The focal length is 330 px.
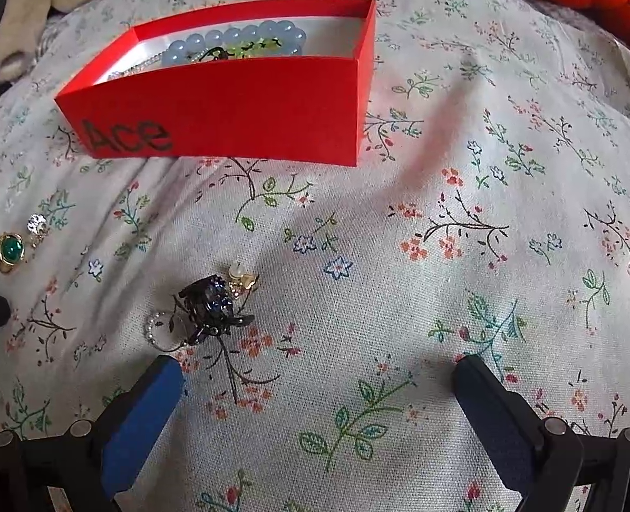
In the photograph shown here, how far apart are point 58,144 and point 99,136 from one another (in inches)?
2.94

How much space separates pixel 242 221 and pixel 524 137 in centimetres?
17.6

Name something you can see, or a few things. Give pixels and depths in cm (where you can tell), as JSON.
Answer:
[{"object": "box", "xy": [236, 119], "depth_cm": 13.6}, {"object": "crystal hoop", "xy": [162, 328]}, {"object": "black flower brooch", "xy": [209, 307], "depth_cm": 10.3}]

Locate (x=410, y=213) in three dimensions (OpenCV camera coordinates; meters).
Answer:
(0.040, -0.018, 0.131)

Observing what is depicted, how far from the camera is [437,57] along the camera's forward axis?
206 millimetres

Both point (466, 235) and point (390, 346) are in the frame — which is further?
point (466, 235)

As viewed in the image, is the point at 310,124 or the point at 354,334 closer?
the point at 354,334

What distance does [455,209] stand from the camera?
13.3cm

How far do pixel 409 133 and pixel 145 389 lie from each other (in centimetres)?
16.8

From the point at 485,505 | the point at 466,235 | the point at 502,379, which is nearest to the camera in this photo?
the point at 485,505

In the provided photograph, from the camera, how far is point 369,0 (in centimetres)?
14.0

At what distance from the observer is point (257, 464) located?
0.08 metres

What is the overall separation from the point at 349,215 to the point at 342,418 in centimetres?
7.9

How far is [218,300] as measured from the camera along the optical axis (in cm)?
10.5

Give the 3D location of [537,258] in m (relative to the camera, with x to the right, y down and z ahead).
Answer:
(0.101, 0.000, 0.122)

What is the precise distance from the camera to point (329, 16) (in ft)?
0.51

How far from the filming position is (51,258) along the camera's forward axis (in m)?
0.14

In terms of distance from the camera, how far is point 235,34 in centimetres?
14.9
